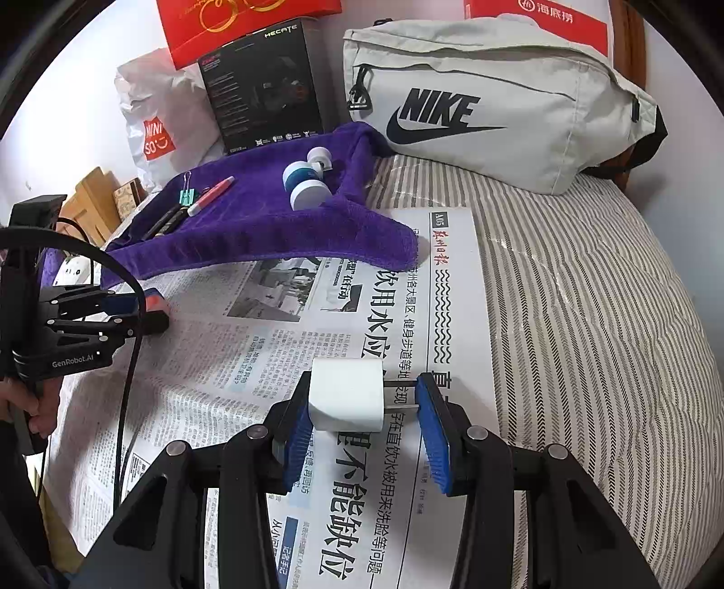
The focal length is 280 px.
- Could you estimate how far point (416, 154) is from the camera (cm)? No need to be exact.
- 31 cm
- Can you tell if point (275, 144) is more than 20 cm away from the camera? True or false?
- true
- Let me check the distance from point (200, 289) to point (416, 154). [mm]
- 286 mm
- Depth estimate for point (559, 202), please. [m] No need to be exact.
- 0.24 m
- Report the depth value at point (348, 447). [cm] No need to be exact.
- 12 cm
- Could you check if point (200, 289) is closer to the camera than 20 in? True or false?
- true
